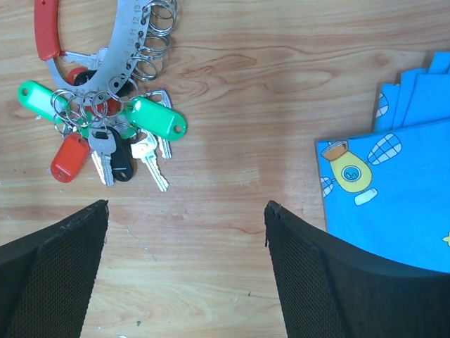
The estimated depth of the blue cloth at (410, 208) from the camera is 20.0 centimetres.
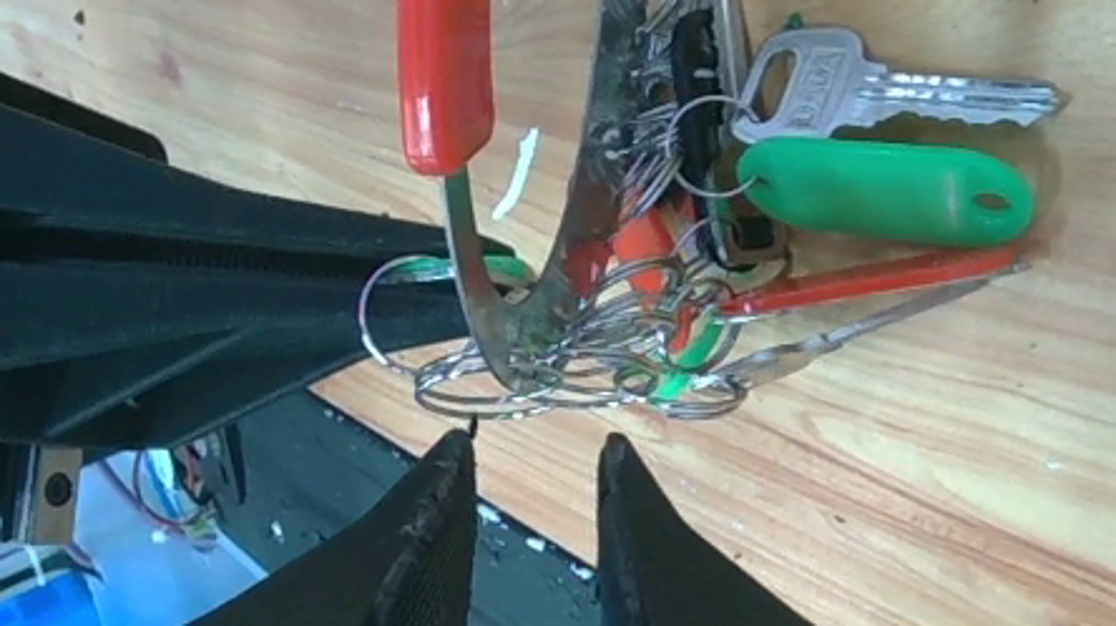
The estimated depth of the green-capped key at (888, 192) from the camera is 17.5 centimetres.
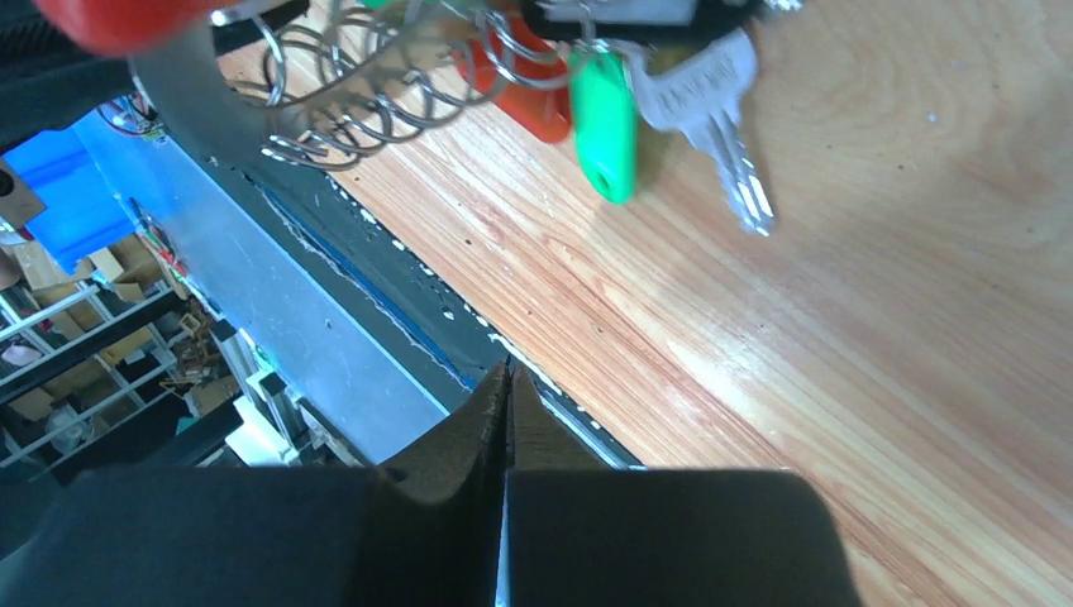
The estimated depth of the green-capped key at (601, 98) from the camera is 12.9 centimetres.
